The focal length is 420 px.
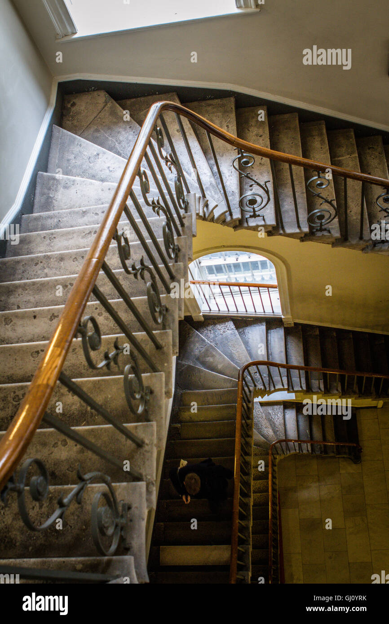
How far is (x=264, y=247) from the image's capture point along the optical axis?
5625 millimetres

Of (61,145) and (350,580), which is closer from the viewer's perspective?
(61,145)

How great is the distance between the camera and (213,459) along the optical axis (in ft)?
15.7

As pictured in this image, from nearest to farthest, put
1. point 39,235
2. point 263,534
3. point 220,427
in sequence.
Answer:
1. point 39,235
2. point 220,427
3. point 263,534

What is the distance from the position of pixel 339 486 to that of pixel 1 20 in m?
7.95

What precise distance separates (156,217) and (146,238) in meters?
0.26

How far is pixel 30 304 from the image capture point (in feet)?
10.1

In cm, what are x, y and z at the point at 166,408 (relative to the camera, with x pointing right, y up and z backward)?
(-20, -71, -313)

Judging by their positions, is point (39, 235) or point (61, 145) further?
point (61, 145)

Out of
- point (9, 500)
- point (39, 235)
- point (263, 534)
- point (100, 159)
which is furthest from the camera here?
point (263, 534)

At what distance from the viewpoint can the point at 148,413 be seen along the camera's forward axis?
7.34 feet

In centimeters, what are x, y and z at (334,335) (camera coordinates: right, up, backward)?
(227, -37, -686)

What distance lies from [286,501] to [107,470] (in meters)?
6.39

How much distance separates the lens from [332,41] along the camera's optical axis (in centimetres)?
416

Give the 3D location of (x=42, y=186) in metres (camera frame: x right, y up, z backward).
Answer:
(-1.51, 1.24, -4.20)

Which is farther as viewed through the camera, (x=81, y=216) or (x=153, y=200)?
(x=81, y=216)

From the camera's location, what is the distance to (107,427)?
2.13 metres

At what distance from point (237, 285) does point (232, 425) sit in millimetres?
2699

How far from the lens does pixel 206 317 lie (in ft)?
23.9

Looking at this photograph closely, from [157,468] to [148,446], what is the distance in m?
0.94

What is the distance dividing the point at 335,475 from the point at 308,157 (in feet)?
18.5

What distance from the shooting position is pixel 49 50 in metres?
4.53

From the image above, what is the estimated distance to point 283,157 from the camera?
3.42 metres
